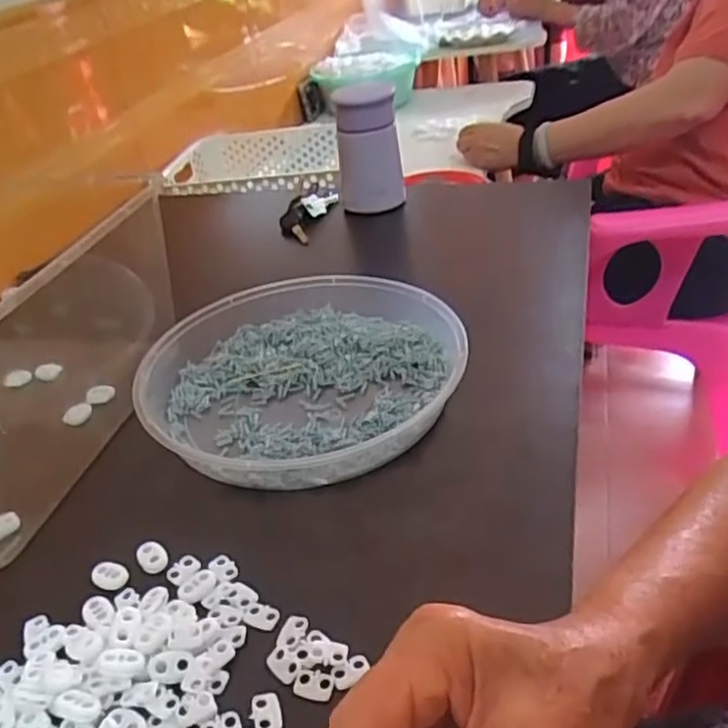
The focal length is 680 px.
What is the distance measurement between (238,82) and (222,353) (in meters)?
1.367

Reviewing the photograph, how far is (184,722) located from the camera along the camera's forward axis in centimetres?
30.0

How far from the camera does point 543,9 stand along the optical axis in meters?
2.107

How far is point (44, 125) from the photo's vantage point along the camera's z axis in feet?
2.841

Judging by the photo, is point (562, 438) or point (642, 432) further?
point (642, 432)

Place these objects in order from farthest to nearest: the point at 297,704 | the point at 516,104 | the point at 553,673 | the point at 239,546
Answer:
1. the point at 516,104
2. the point at 239,546
3. the point at 297,704
4. the point at 553,673

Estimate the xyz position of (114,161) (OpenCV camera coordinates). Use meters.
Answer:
(-0.368, -0.297, 1.003)

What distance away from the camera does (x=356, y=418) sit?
18.63 inches

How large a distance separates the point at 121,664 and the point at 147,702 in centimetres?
2.2

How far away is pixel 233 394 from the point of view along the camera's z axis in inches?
20.35

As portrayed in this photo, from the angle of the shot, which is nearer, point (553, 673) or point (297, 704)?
point (553, 673)

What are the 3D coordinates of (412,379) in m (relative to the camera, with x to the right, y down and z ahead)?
(0.036, 0.012, 0.503)

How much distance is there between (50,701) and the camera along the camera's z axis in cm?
30.4

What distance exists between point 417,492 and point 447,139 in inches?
43.29

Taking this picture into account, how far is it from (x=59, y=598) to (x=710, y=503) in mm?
344

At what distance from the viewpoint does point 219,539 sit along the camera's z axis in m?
0.392

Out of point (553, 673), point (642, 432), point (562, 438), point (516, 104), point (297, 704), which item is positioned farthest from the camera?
point (642, 432)

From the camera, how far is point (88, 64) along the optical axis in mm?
979

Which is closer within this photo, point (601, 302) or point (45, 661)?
point (45, 661)

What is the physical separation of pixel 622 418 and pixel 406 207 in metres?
1.123

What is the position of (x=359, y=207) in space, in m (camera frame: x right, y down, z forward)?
(-0.006, -0.178, 0.791)

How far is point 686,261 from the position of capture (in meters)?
1.047

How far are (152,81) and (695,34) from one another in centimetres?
83.5
